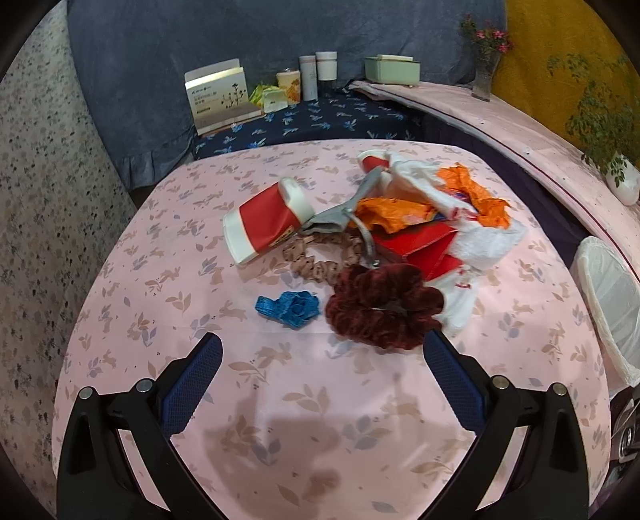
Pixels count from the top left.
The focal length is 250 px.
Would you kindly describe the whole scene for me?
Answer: An open black gripper with dark blue ridged pads faces a round table covered in a pale pink leaf-print cloth, with a pile of cups, crumpled wrappers and scrunchies on it. Behind it are other cloth-covered surfaces holding containers, a box and a vase of flowers, with grey-blue and mustard fabric hanging at the back. A lined white bin and a leafy plant in a white pot are on the right.
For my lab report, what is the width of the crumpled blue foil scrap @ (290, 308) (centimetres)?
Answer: 2.9 centimetres
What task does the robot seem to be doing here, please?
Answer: It seems to be getting ready to pick up or sort the items piled on the table, though nothing is in its grip yet.
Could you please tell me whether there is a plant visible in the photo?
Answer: Yes, there is.
